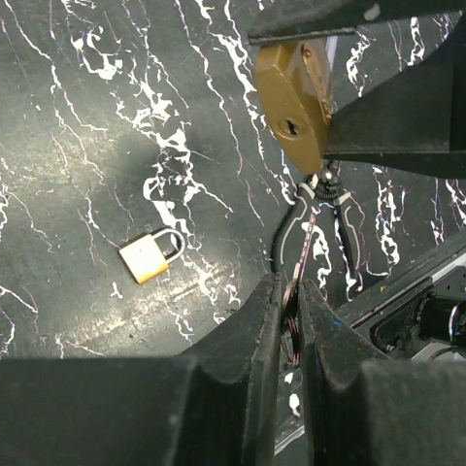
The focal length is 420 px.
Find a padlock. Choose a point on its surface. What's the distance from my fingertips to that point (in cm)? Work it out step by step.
Where the fingertips would meet: pixel (288, 287), depth ~ 14.9 cm
Padlock: pixel (147, 261), depth ~ 37.7 cm
Ahead = object depth - fingertip depth = 37.7 - 14.9 = 22.8 cm
Right of the fingertips ~ -13.1 cm
Down from the fingertips ~ 0.4 cm
Distance = sqrt(ahead**2 + right**2 + down**2) = sqrt(22.8**2 + (-13.1)**2 + 0.4**2) = 26.3 cm
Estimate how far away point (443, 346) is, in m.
0.569
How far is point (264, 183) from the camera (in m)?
0.453
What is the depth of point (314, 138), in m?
0.165
